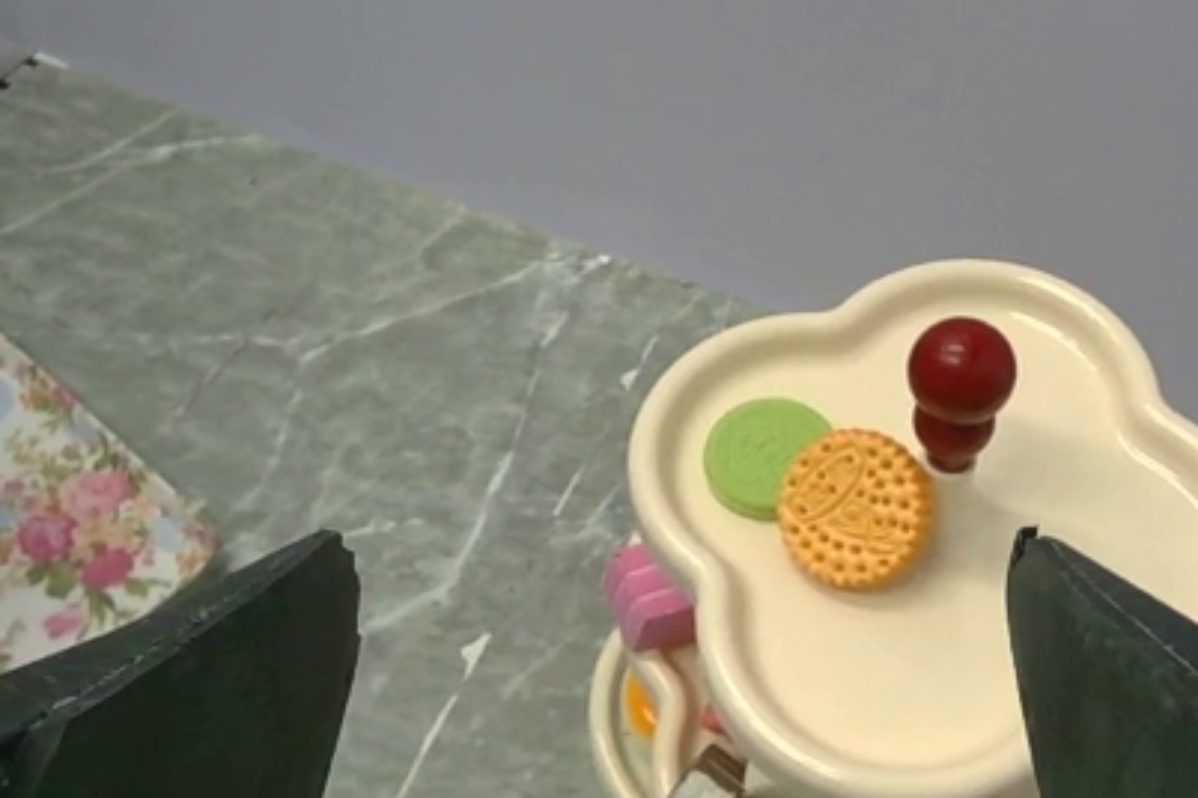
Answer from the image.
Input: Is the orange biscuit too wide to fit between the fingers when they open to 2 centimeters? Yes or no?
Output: yes
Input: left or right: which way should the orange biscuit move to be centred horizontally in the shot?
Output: left
